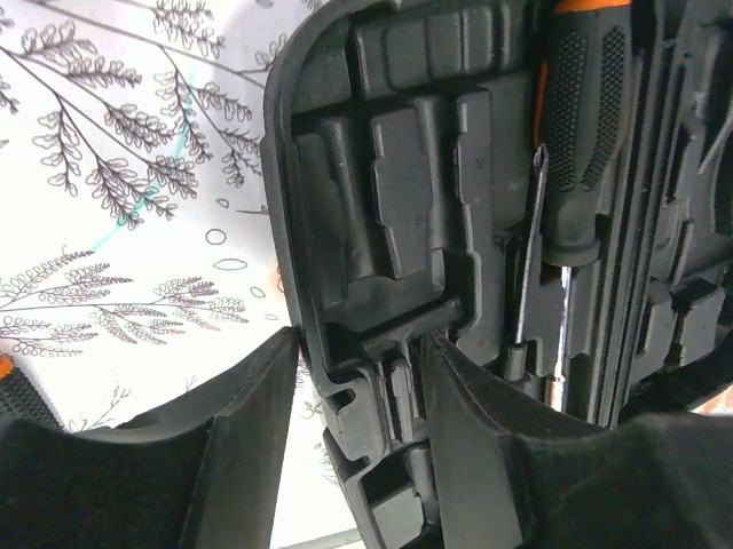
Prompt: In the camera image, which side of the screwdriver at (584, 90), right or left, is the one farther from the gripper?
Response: right

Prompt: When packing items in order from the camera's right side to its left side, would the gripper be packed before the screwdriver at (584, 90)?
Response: no

